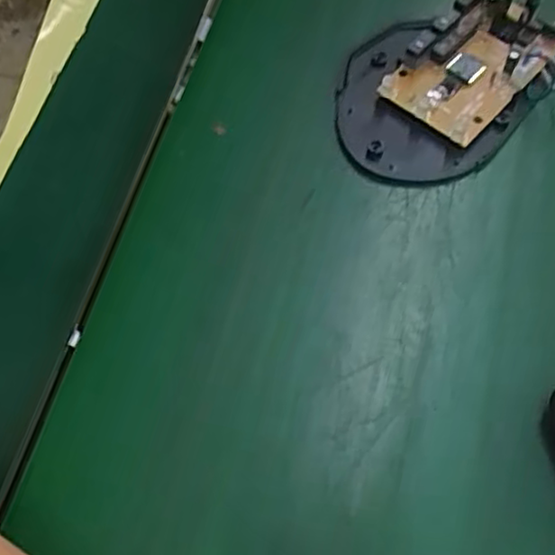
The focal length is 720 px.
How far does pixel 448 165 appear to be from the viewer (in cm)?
27.8

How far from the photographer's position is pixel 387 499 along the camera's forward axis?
22.7 cm

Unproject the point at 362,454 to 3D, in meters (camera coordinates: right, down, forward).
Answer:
(0.028, 0.058, 0.232)

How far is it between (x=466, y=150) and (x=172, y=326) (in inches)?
5.18

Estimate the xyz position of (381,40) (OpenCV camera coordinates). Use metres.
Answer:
(0.044, -0.099, 0.303)

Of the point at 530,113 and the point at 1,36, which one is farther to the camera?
the point at 1,36

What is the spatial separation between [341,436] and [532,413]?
65 millimetres

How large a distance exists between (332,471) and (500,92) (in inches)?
6.45

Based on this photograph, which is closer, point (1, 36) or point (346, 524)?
point (346, 524)

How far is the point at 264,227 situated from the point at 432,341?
7.5 cm

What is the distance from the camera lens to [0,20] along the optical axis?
1386mm

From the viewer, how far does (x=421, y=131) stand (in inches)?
11.28

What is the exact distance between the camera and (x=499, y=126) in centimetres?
28.4

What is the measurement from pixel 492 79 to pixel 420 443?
149 mm

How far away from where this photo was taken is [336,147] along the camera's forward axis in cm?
28.7

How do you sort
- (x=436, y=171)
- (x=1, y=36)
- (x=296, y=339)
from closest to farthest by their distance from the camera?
(x=296, y=339) → (x=436, y=171) → (x=1, y=36)

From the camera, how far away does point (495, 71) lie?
0.287m

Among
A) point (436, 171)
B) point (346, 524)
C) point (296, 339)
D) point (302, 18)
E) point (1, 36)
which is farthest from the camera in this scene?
point (1, 36)

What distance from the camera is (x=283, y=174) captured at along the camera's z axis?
0.283 meters

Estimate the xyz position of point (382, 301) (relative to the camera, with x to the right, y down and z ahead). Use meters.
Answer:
(0.037, 0.008, 0.254)

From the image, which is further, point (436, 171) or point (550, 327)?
point (436, 171)

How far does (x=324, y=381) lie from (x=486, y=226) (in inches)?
3.51

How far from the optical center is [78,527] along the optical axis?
230mm
